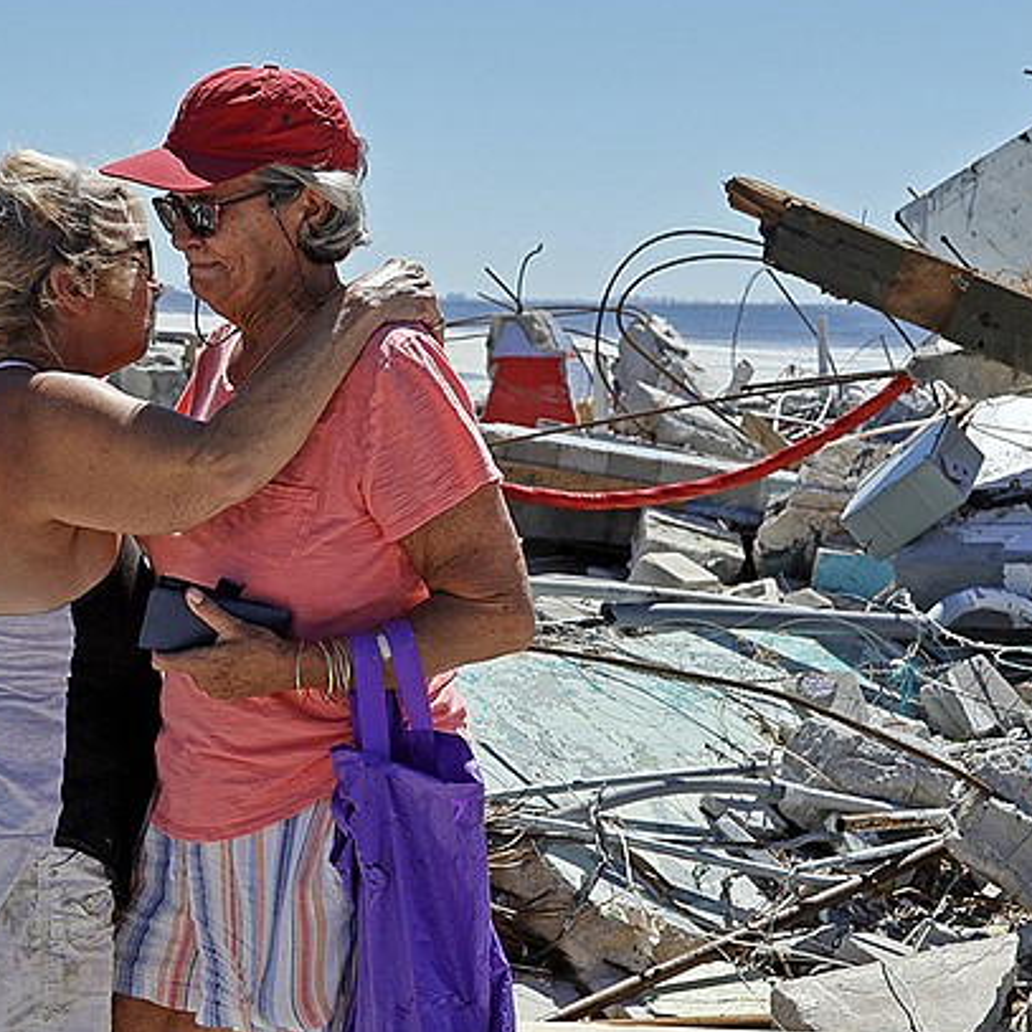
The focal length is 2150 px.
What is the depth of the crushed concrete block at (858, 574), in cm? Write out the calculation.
Edge pixels: (811, 570), (895, 581)
Real span ≈ 38.0 cm
Apparent span = √((895 − 811)² + (581 − 570)²) = 85 px
Distance = focal length × real span / apparent span = 2150 × 38.0 / 85 = 961.2 cm
